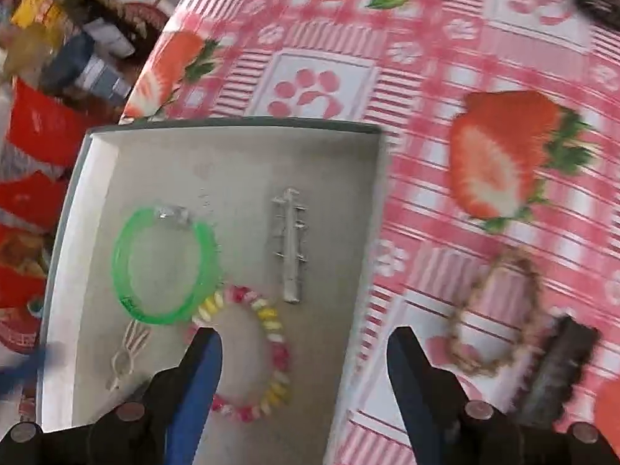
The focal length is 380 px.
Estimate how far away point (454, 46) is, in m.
0.197
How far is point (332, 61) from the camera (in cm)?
22.3
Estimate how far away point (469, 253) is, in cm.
17.7
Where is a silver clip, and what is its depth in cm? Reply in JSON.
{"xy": [290, 228], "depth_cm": 20.0}
